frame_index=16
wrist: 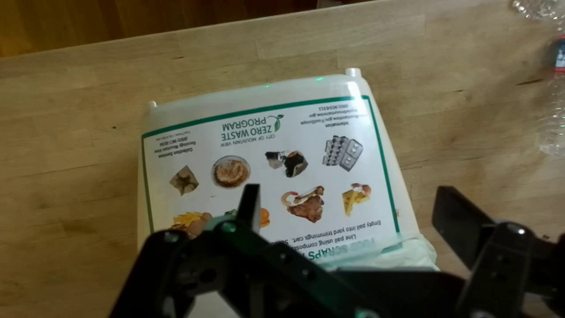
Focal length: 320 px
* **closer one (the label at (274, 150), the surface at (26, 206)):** The label at (274, 150).
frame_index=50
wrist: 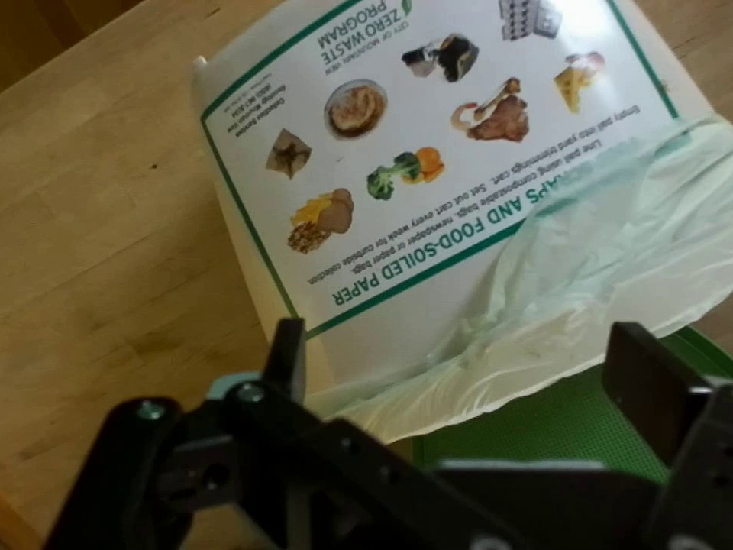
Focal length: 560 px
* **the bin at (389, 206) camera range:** 248 millimeters.
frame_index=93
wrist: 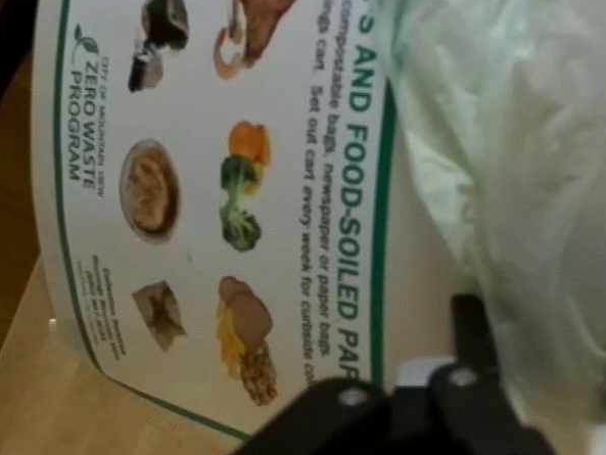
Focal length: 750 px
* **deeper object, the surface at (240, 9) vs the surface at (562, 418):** The surface at (240, 9).
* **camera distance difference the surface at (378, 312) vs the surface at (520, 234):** 34 millimeters.
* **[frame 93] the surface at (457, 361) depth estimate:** 130 millimeters.
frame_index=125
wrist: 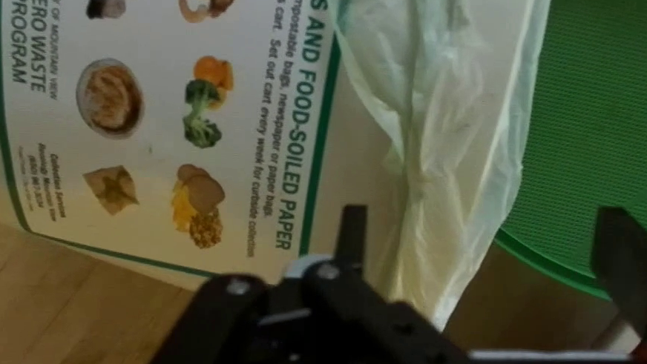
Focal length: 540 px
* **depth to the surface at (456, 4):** 182 millimeters.
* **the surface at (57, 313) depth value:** 411 millimeters.
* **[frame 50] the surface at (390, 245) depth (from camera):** 249 millimeters.
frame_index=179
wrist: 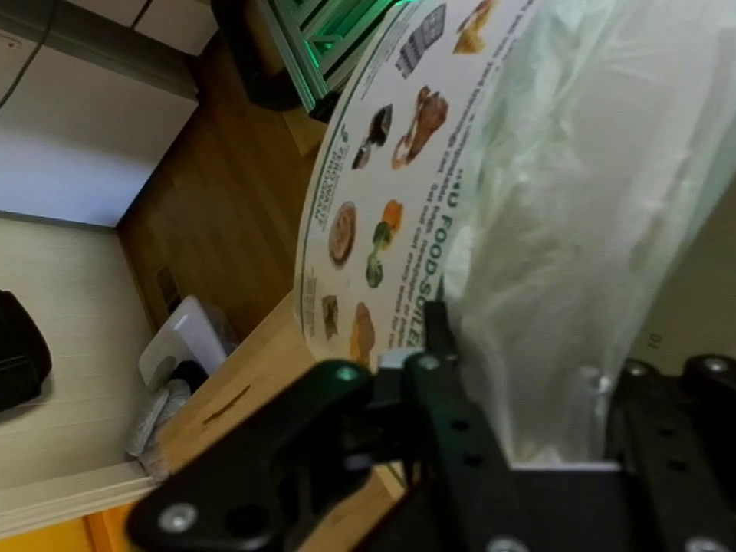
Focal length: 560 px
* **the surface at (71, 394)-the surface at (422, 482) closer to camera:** The surface at (422, 482).
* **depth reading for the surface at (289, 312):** 504 millimeters.
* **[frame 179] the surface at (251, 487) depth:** 89 millimeters.
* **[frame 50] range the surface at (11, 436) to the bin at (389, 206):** 461 millimeters.
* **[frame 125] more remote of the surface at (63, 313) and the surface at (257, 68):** The surface at (63, 313).
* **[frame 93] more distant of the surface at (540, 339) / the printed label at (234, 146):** The printed label at (234, 146).
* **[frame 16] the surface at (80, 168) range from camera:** 411 millimeters.
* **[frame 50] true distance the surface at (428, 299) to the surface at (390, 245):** 29 millimeters.
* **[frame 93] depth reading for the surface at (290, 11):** 182 millimeters.
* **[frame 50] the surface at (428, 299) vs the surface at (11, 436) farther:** The surface at (11, 436).
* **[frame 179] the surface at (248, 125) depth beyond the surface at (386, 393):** 2041 millimeters.
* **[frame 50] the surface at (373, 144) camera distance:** 249 millimeters.
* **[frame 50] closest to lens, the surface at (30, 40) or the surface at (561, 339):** The surface at (561, 339).
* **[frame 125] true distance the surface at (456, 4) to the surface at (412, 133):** 47 millimeters.
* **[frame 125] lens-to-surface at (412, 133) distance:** 190 millimeters.
